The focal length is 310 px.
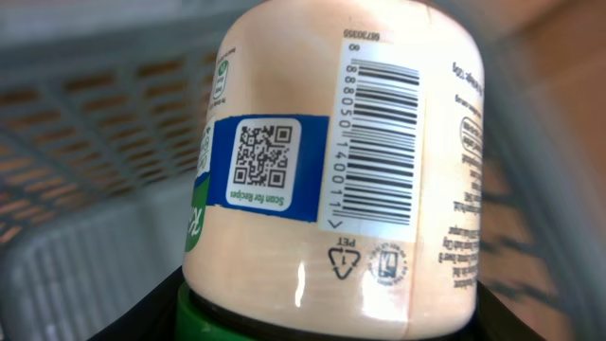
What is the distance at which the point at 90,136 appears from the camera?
0.708 feet

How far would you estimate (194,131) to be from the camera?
0.906ft

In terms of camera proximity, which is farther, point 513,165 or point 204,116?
point 204,116

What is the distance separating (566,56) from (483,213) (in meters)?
0.396

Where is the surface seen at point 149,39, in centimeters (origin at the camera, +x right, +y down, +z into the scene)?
(-8.1, -6.9, 15.9)

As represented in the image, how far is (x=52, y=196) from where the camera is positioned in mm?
273

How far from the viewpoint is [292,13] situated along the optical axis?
2.77 inches

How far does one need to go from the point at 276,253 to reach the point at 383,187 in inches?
1.03

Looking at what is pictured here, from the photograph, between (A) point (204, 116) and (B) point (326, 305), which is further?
(A) point (204, 116)

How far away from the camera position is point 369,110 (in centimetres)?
6.5

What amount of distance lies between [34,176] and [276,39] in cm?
25.7

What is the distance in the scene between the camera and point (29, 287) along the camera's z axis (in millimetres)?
301

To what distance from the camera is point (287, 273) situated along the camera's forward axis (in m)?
0.062

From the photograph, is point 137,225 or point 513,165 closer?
point 513,165

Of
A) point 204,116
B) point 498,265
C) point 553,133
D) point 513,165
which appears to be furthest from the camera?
point 553,133

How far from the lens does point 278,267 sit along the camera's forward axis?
63 millimetres

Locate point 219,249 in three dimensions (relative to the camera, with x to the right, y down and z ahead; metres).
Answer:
(-0.019, 0.017, 0.069)

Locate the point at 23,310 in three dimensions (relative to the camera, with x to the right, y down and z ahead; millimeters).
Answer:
(-270, 134, 294)

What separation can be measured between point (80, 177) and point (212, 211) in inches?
10.10

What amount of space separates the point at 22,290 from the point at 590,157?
0.717 metres

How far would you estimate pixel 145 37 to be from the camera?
0.516 feet

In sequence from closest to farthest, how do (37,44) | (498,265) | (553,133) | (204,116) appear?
(37,44)
(498,265)
(204,116)
(553,133)
